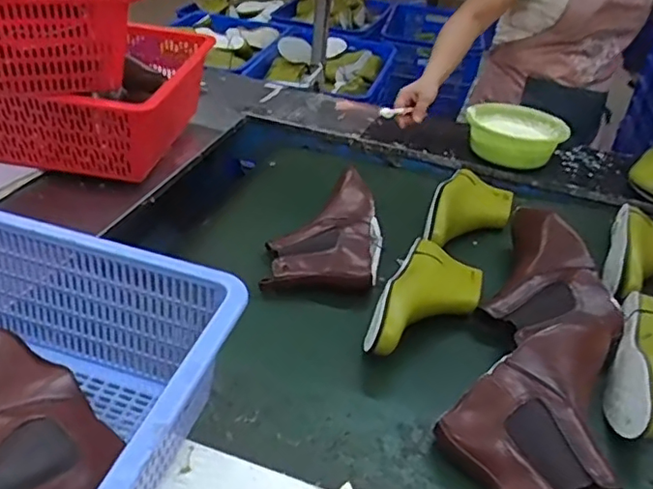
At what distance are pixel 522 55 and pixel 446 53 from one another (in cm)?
28.1

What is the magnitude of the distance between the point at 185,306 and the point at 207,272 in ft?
0.153

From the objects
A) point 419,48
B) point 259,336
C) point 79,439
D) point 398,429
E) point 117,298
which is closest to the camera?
point 79,439

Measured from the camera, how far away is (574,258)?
0.822 m

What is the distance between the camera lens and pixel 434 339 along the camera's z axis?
30.82 inches

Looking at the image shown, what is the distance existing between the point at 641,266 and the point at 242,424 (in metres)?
0.610

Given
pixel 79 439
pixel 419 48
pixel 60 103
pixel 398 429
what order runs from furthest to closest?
1. pixel 419 48
2. pixel 60 103
3. pixel 398 429
4. pixel 79 439

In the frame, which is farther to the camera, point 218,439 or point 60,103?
point 60,103

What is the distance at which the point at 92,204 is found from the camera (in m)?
0.961

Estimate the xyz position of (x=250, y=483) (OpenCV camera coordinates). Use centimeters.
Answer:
(-7.0, 21.9, 55.3)

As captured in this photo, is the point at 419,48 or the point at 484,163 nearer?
the point at 484,163

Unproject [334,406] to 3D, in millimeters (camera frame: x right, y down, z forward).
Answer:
(9, 185, 690)

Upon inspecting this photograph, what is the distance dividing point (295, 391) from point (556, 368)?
296mm

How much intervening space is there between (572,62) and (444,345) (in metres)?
0.869

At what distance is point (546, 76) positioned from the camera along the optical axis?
4.510 feet

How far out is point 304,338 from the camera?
79.5cm

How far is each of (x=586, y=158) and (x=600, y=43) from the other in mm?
303

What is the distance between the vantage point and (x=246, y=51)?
7.140 feet

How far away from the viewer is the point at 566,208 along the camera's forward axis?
1141 mm

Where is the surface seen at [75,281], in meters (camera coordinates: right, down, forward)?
(-0.250, 0.037, 0.602)

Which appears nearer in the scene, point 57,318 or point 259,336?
point 57,318

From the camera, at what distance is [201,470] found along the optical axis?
1.837 ft

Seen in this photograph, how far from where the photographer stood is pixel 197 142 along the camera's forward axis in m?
1.156
